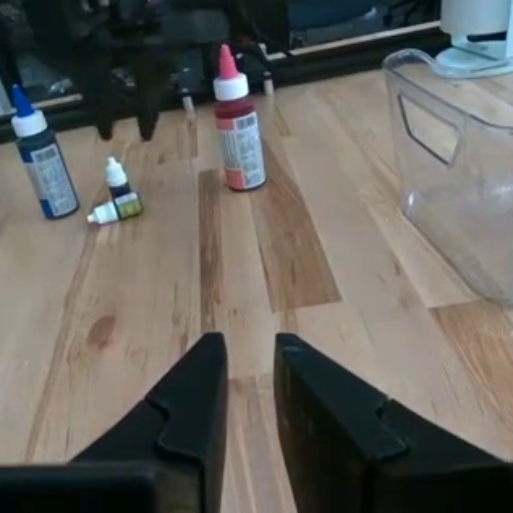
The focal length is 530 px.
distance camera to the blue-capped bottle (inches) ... 18
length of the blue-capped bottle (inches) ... 5
